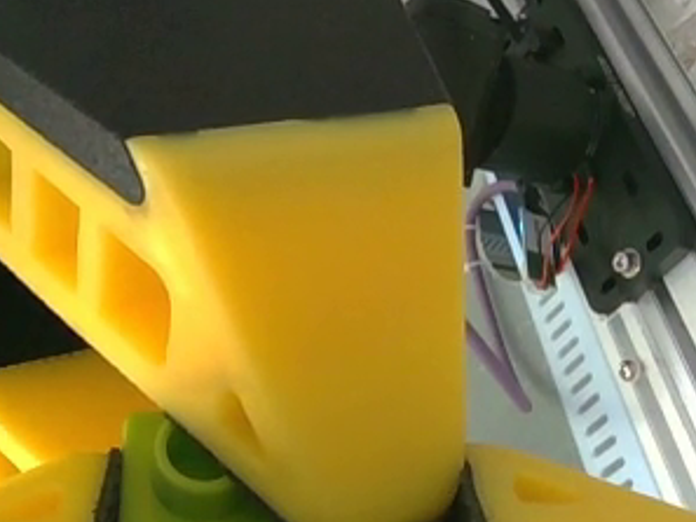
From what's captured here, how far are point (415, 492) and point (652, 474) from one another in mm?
384

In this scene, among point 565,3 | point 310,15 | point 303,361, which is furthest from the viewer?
point 565,3

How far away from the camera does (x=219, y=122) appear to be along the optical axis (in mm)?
83

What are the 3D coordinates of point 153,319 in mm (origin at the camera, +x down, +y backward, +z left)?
(6, -89, 19)

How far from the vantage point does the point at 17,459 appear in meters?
0.115

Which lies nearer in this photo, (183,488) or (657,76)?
(183,488)

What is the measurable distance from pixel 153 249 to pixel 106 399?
4.8 centimetres

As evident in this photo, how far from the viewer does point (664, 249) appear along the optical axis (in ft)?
1.420

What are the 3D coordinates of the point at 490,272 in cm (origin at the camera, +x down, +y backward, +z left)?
(0.6, -56.8, -8.5)

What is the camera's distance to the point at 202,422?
8.5 cm

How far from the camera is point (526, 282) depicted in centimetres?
53.5

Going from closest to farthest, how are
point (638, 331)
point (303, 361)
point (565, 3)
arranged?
point (303, 361) → point (638, 331) → point (565, 3)

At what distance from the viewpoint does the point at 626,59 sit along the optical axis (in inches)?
18.87

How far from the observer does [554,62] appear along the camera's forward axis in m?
0.511

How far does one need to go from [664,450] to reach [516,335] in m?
0.124

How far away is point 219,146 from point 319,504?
3.2 cm

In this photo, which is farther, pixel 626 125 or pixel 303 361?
pixel 626 125

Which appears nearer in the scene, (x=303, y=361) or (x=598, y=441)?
(x=303, y=361)

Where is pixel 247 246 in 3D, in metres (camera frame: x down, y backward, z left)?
(-0.001, -0.078, 0.009)

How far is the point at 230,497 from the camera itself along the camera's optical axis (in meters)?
0.085

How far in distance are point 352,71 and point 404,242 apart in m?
0.021

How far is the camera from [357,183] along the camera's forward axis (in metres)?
0.084
